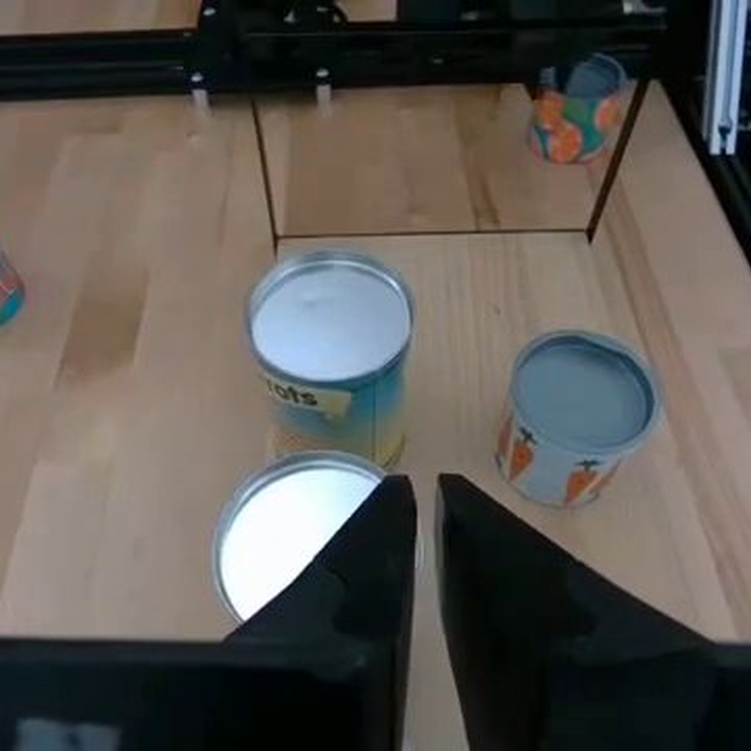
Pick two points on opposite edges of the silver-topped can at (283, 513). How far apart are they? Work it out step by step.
Real size ~ 5.9 cm
Opposite edges: (218, 586), (338, 454)
Apparent size = sqrt((338 - 218)**2 + (586 - 454)**2) = 178 px
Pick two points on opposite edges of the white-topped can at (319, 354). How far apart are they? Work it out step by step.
Real size ~ 5.8 cm
Opposite edges: (255, 350), (402, 361)
Apparent size = sqrt((402 - 255)**2 + (361 - 350)**2) = 147 px
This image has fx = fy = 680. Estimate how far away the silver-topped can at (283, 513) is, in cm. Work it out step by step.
Distance from the camera = focal length * real size / apparent size = 680 * 5.9 / 178 = 22.5 cm
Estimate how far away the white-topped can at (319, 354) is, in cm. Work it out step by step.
Distance from the camera = focal length * real size / apparent size = 680 * 5.8 / 147 = 26.8 cm
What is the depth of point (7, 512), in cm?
38.1
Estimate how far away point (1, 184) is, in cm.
54.2
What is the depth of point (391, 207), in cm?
51.6
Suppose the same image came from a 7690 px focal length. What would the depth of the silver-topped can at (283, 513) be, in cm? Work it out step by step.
Distance from the camera = focal length * real size / apparent size = 7690 * 5.9 / 178 = 254.9 cm
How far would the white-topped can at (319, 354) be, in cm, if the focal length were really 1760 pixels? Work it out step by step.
Distance from the camera = focal length * real size / apparent size = 1760 * 5.8 / 147 = 69.4 cm
